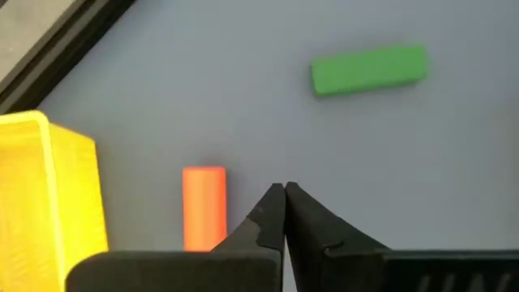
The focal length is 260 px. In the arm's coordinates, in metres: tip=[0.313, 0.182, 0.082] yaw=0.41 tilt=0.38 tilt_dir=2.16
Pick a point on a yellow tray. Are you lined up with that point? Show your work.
Yellow tray: pixel (73, 235)
Where the gripper would land: (284, 176)
Error right in the picture: about -0.140 m
Error up in the picture: about -0.037 m
Picture right, in the arm's axes = (cos(yaw), sin(yaw)) = (cos(0.41), sin(0.41)) = (0.917, 0.399)
Picture up, in the arm's axes = (-sin(yaw), cos(yaw)) = (-0.399, 0.917)
Move = error right * picture right + error up * picture up = -0.140 * (0.917, 0.399) + (-0.037) * (-0.399, 0.917) = (-0.114, -0.090) m
New position = tip + move = (0.313, 0.182) + (-0.114, -0.090) = (0.199, 0.092) m
Distance to move = sqrt((-0.114)^2 + (-0.090)^2) = 0.145 m
Lined up (within 0.02 m)? 0.145 >= 0.02, so no
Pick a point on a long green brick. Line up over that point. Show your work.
Long green brick: pixel (390, 66)
Where the gripper would land: (284, 176)
Error right in the picture: about 0.072 m
Error up in the picture: about 0.075 m
Picture right, in the arm's axes = (cos(yaw), sin(yaw)) = (cos(0.41), sin(0.41)) = (0.917, 0.399)
Picture up, in the arm's axes = (-sin(yaw), cos(yaw)) = (-0.399, 0.917)
Move = error right * picture right + error up * picture up = 0.072 * (0.917, 0.399) + 0.075 * (-0.399, 0.917) = (0.036, 0.098) m
New position = tip + move = (0.313, 0.182) + (0.036, 0.098) = (0.349, 0.280) m
Distance to move = sqrt(0.036^2 + 0.098^2) = 0.104 m
Lined up before the move (within 0.02 m)? 0.104 >= 0.02, so no
